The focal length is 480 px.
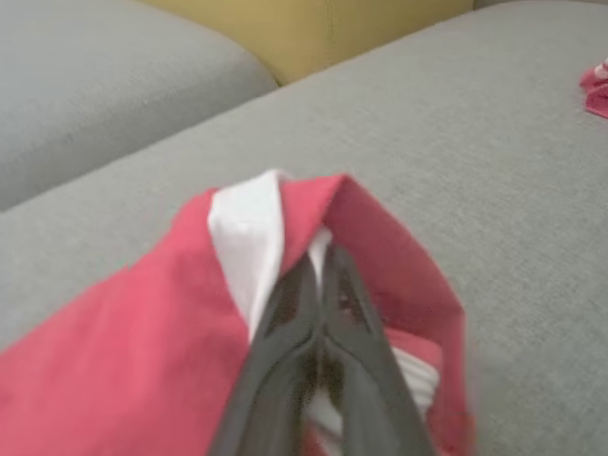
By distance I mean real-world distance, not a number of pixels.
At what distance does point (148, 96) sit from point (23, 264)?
30.0cm

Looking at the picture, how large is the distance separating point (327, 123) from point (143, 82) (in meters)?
0.28

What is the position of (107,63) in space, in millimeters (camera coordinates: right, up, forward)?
(-219, 184, 535)

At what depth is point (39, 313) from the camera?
0.22 metres

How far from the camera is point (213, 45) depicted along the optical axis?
1.951 ft

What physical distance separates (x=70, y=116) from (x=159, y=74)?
107mm

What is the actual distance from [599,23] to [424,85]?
9.04 inches

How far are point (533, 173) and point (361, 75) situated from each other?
0.626 ft

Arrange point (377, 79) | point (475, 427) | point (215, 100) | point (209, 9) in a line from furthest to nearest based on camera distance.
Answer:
point (209, 9), point (215, 100), point (377, 79), point (475, 427)

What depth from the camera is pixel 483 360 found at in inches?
7.07

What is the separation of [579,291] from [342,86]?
0.25 meters

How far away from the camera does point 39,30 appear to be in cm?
63.5

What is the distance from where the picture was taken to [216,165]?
309 mm

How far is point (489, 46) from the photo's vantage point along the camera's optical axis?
1.382 ft

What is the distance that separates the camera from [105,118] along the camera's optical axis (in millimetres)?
488

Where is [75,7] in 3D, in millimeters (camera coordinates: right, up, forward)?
(-361, 349, 752)

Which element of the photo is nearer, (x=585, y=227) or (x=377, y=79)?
(x=585, y=227)

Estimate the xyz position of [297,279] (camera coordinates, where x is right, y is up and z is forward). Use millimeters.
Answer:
(-1, -10, 92)

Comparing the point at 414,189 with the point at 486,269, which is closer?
the point at 486,269

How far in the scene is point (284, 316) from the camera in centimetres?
8.5

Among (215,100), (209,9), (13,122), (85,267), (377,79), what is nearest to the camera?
(85,267)

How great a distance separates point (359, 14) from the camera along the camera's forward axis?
56.3cm

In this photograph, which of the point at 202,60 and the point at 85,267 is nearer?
the point at 85,267
